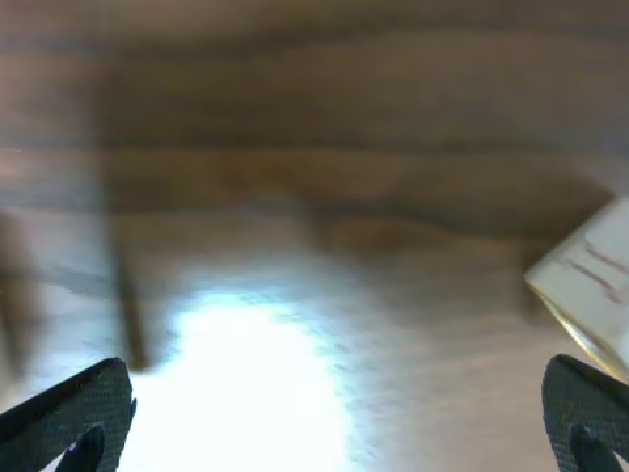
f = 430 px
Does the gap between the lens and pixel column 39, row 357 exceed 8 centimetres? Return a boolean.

True

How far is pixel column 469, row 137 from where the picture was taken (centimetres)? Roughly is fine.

9 centimetres.

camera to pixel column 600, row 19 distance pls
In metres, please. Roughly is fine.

0.09 metres.

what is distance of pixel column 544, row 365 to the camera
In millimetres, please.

112 millimetres.

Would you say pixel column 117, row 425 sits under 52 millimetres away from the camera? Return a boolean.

False

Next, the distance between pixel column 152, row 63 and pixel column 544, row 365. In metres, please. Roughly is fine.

0.12 metres.

